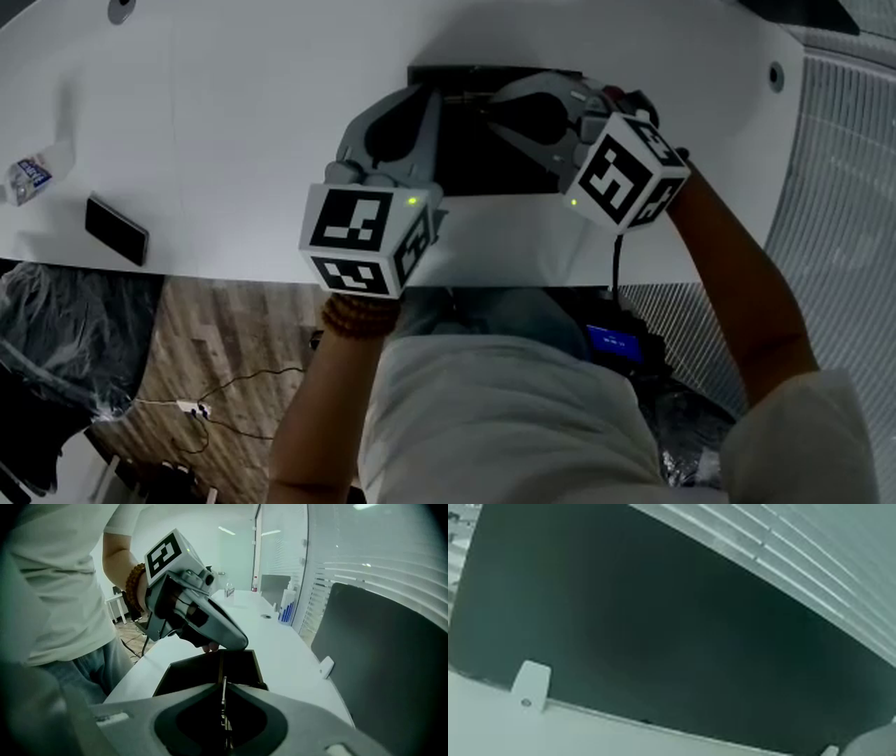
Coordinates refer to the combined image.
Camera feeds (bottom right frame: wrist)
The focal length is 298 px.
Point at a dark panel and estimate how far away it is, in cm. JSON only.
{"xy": [659, 639], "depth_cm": 35.2}
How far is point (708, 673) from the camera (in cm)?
39.4
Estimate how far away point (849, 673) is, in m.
0.487
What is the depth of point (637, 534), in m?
0.292
